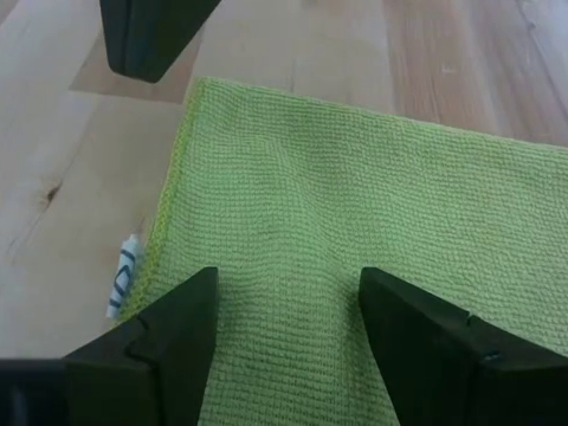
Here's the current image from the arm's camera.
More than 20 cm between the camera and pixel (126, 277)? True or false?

false

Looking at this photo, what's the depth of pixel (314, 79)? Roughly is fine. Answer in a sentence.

The range from the camera to pixel (314, 79) is 17 cm.

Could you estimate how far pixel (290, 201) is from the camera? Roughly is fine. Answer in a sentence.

In camera coordinates, pixel (290, 201) has a depth of 13 cm.

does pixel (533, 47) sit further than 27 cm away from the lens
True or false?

false

